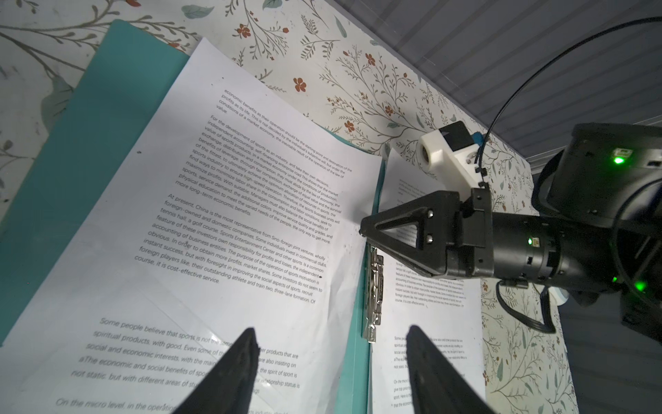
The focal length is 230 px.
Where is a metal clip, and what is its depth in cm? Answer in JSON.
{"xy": [375, 260], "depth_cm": 26.5}
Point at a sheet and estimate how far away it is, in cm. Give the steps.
Pixel: (217, 243)
Edges: (88, 216), (338, 380)
Size in the image = √((338 − 88)² + (380 − 216)²) = 299 px
Actual size ≈ 22.5 cm
Distance from the camera = focal length × actual size ÷ size in the image = 230 × 22.5 ÷ 299 = 17.3 cm
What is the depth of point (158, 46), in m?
0.19
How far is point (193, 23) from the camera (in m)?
0.21
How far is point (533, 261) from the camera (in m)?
0.19
